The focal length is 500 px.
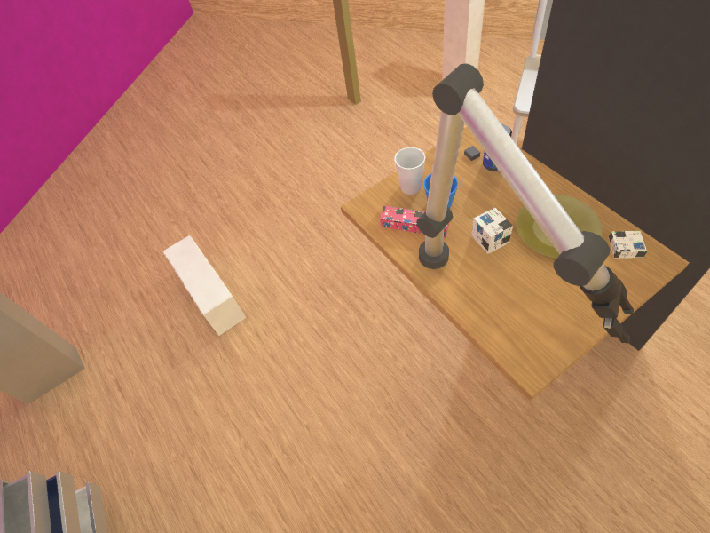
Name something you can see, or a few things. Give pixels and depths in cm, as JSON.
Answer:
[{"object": "cup", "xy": [410, 175], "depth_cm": 133.5}, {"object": "box", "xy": [627, 244], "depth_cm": 120.7}]

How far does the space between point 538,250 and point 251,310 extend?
142.1 cm

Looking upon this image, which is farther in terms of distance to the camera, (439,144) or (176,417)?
(176,417)

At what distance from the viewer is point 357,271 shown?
7.665 ft

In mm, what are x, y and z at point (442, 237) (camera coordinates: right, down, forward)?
(209, -69, 1193)

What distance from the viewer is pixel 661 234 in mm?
1557

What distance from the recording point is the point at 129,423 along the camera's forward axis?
204.9cm

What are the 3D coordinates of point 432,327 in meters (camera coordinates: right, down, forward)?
(0.332, 0.260, 2.131)

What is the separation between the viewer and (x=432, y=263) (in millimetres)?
1239

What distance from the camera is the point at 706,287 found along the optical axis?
6.847ft

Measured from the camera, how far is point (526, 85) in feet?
7.322

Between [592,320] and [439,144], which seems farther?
[592,320]

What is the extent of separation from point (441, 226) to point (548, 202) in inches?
15.03

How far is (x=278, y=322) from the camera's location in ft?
7.329

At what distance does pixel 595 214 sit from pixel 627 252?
5.23 inches

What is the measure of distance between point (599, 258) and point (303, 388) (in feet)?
4.955

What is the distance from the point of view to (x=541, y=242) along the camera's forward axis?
126.6cm

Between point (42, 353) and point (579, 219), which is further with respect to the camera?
point (42, 353)
